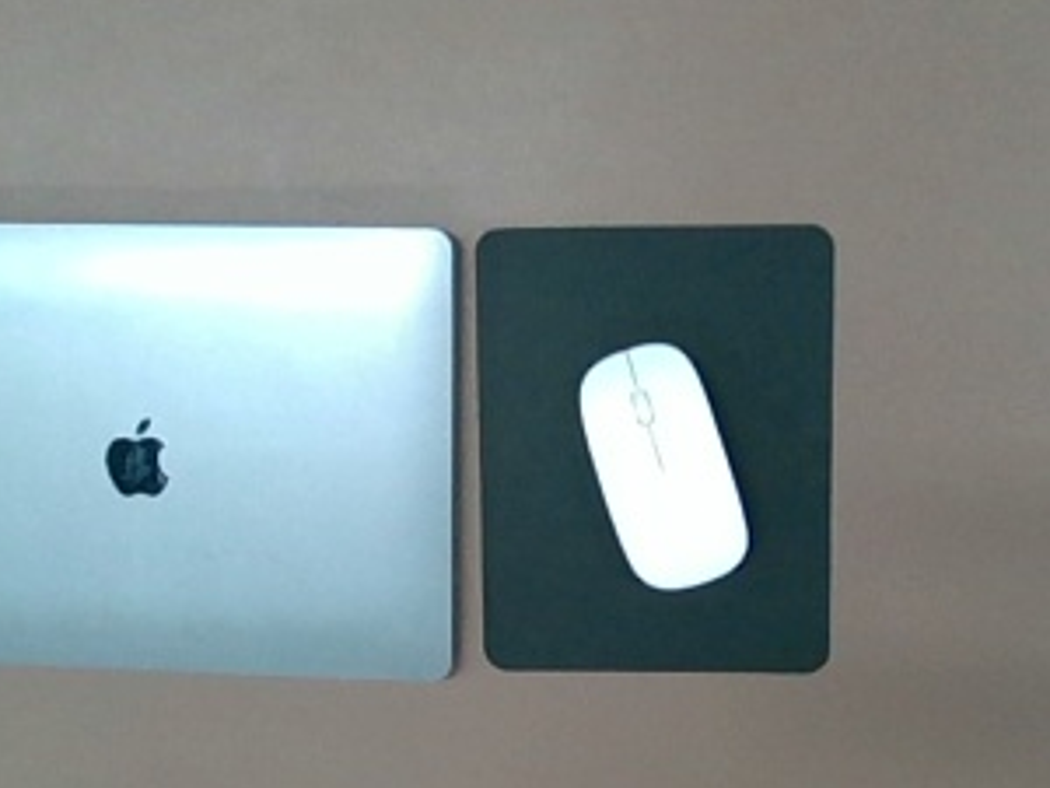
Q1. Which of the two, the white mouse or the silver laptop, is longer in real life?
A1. silver laptop

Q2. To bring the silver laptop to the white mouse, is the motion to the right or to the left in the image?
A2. right

